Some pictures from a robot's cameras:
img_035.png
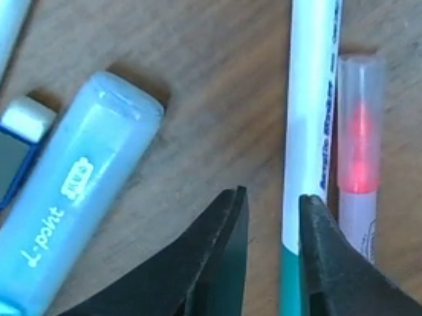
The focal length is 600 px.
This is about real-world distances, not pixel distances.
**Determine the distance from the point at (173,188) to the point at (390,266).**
approx. 73 millimeters

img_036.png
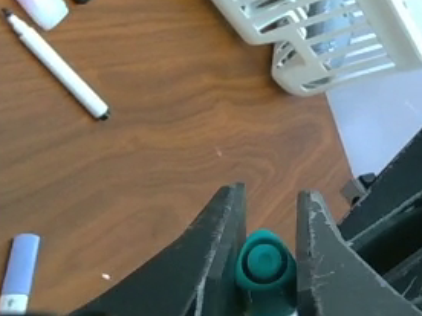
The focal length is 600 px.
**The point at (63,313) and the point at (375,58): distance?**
approx. 352 millimeters

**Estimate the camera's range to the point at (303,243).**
approx. 107 millimeters

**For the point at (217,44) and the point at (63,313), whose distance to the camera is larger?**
the point at (217,44)

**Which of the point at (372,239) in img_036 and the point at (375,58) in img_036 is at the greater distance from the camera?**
the point at (375,58) in img_036

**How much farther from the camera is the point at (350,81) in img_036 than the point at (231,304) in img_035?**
462 millimeters

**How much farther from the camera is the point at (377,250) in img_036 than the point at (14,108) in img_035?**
26 millimeters

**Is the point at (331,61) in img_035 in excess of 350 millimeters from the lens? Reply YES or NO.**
NO

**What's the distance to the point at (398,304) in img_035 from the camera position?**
approx. 79 millimeters

